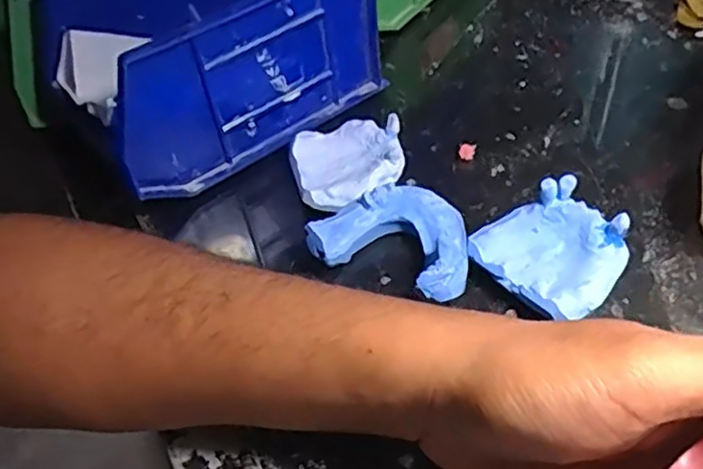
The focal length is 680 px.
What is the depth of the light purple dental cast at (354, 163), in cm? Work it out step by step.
Endpoints: (294, 179), (403, 152)
Physical size ≈ 6.1 cm
Size in the image = √((403 - 294)² + (179 - 152)²) = 112 px
Depth = focal length · physical size / size in the image = 680 · 6.1 / 112 = 37.0 cm
